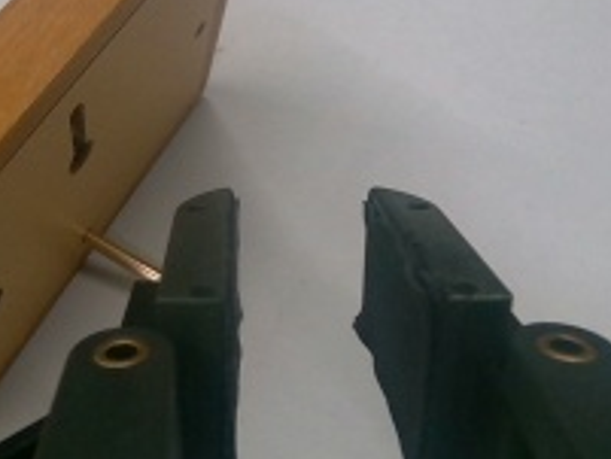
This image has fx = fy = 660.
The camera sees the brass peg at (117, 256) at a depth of 0.227 metres.
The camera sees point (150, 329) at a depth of 0.074 metres.
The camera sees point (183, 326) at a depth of 0.074 metres.
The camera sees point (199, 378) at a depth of 0.075 metres.
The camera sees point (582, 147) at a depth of 0.239 metres.
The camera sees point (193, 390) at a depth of 0.075 metres.
